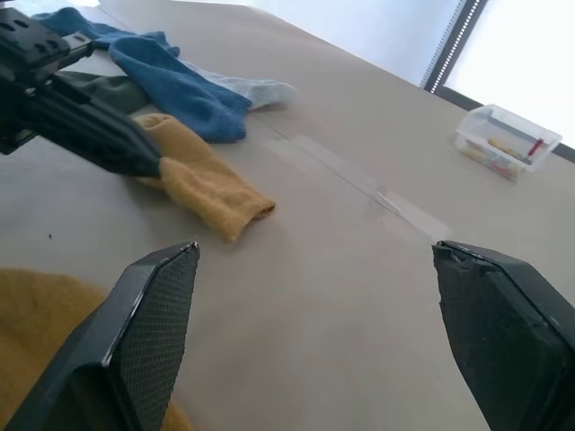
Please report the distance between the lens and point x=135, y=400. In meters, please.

Close to 0.061 meters.

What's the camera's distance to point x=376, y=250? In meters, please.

0.263 meters.

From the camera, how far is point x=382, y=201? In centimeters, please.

Close to 31.6 centimeters.

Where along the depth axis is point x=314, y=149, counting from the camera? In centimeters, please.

It's 36.0 centimeters away.

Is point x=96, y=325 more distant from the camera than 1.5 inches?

yep

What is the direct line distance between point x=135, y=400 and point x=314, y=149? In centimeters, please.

Looks like 32.0 centimeters.

